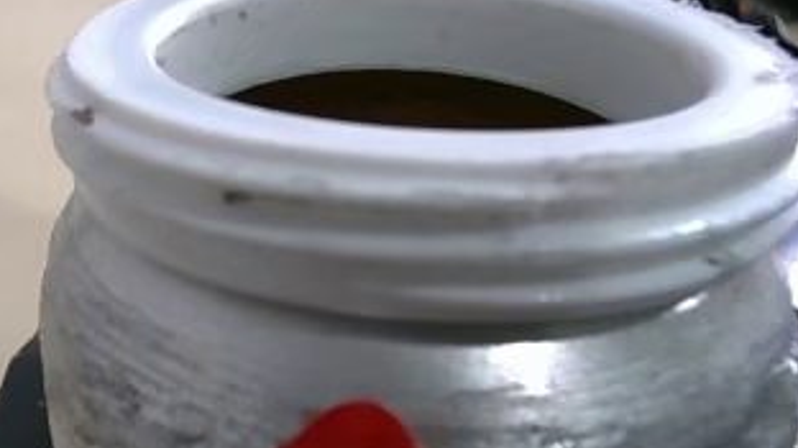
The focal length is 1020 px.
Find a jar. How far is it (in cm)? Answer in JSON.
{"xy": [561, 300], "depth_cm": 5.4}
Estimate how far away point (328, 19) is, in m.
0.074
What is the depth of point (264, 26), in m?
0.072
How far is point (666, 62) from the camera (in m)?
0.066
